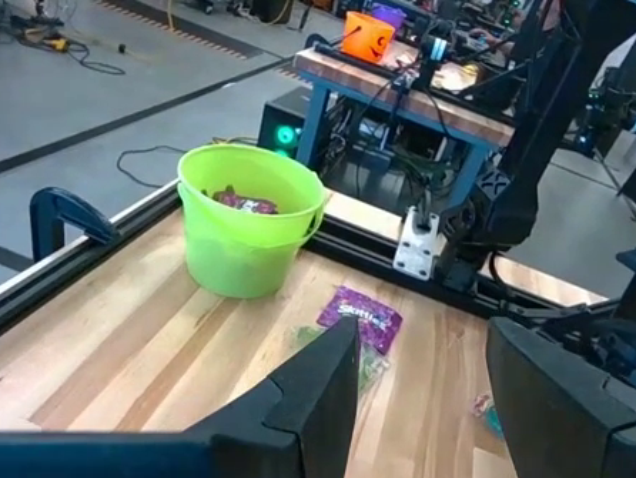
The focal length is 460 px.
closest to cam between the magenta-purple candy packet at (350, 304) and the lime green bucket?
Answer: lime green bucket
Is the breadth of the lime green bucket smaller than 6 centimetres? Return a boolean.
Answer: false
